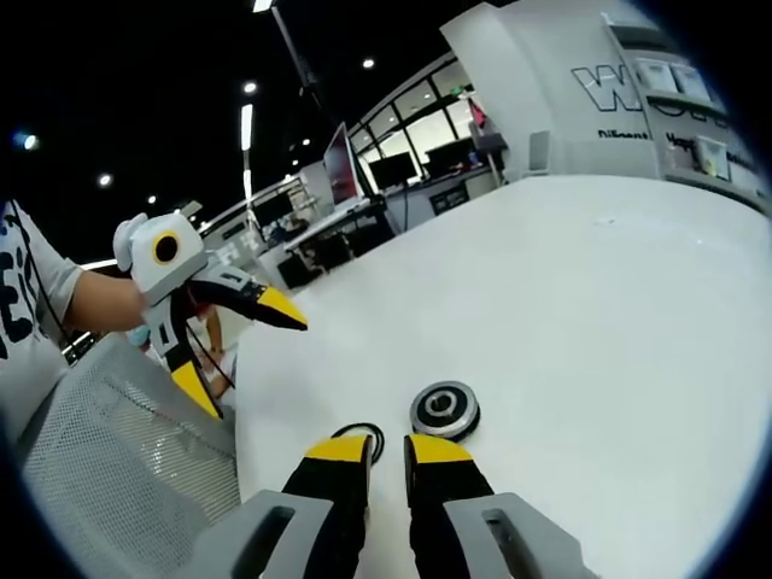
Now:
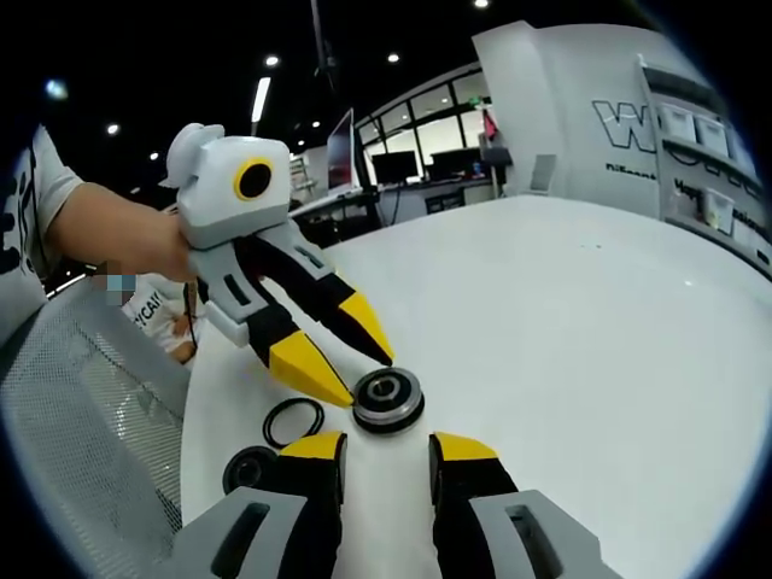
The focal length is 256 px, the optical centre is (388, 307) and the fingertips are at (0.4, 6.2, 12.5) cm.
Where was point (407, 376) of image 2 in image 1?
[461, 389]
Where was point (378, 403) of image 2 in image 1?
[437, 418]
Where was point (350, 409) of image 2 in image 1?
[410, 427]
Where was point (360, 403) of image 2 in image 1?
[419, 420]
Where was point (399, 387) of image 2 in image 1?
[456, 401]
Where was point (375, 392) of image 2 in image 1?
[433, 408]
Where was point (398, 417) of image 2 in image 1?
[457, 430]
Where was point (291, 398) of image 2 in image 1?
[348, 424]
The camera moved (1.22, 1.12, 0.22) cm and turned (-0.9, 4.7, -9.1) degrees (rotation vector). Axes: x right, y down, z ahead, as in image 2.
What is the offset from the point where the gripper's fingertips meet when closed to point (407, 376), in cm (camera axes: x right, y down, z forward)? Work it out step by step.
In image 1: (461, 389)
Lens distortion: too large to triangulate
Estimated depth ≈ 14.4 cm
Right of the camera = (x - centre x) * depth / focal length = (407 - 388) * 14.4 / 256 = 1.1 cm
Down from the camera = (y - centre y) * depth / focal length = (376 - 307) * 14.4 / 256 = 3.9 cm
Offset = (right, down, depth) - fingertips = (1.1, 3.9, 14.4) - (0.4, 6.2, 12.5) = (0.7, -2.3, 1.9) cm
Between the fingers? no
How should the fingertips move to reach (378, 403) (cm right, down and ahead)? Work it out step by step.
In image 1: (437, 418)
Lens distortion: too large to triangulate
Estimated depth ≈ 13.2 cm
Right of the camera ≈ -0.6 cm
Down from the camera ≈ 5.2 cm
Offset = (right, down, depth) - fingertips = (-0.6, 5.2, 13.2) - (0.4, 6.2, 12.5) = (-1.0, -1.0, 0.7) cm
Between the fingers? maybe
